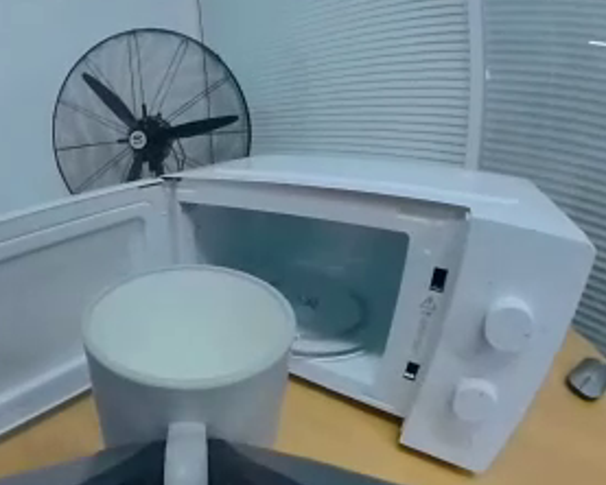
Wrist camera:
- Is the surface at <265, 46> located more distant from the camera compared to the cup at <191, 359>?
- yes
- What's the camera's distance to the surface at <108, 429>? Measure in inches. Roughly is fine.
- approximately 4 in
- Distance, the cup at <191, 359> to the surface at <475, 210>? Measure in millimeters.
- approximately 248 mm
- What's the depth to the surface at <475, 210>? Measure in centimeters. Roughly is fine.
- approximately 27 cm
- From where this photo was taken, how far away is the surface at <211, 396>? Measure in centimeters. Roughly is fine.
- approximately 10 cm
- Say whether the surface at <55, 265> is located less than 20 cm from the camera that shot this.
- no
